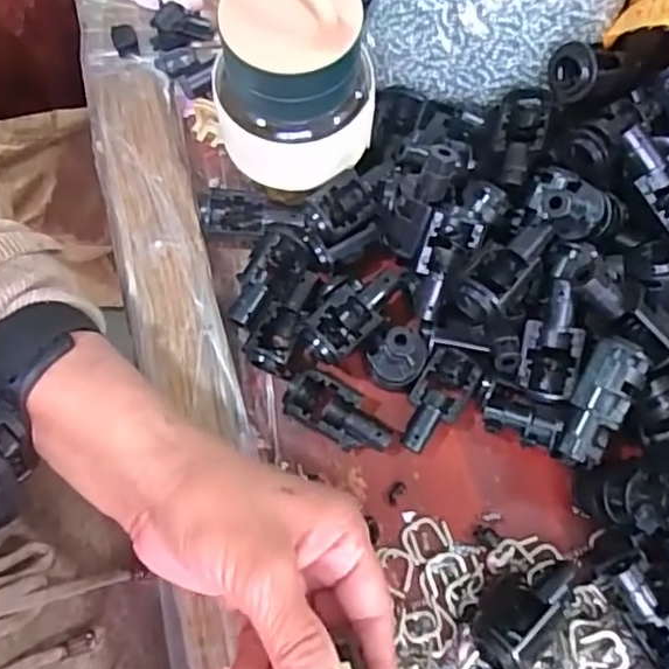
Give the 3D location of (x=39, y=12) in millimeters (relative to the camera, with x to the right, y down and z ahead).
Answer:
(-327, -357, 713)

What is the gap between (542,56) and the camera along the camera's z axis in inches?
12.74

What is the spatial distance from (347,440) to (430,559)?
6.6 cm

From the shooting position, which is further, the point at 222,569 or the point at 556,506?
the point at 556,506

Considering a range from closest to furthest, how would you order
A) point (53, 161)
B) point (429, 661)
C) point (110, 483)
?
point (110, 483) < point (429, 661) < point (53, 161)

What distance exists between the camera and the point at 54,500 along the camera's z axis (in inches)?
12.29

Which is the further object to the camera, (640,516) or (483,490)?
(483,490)

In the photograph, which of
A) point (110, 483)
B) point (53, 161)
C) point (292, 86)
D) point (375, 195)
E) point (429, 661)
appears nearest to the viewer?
point (110, 483)

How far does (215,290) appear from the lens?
1.119 feet

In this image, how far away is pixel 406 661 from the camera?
30.3 centimetres

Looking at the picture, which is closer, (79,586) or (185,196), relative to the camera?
(79,586)

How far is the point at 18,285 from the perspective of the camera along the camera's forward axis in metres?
0.26

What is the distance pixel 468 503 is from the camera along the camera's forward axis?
32.4 cm

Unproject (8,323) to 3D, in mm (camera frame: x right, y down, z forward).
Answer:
(-129, -5, 261)

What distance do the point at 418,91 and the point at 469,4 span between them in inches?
2.17

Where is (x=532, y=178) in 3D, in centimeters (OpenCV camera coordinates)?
(9.4, -7.5, 31.5)

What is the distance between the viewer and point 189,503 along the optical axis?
22.6 centimetres

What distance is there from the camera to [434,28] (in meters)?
0.32

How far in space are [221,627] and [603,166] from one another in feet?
0.88

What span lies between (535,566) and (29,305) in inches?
9.85

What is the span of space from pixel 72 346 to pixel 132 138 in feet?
0.48

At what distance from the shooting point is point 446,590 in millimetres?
311

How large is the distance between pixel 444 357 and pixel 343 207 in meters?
0.09
